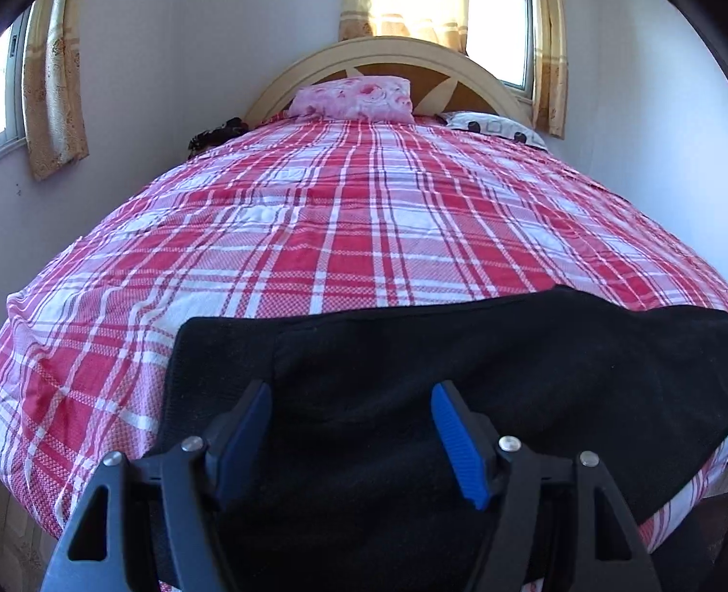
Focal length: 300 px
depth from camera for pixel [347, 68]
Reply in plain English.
It's about 135.6 centimetres away.
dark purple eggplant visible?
No.
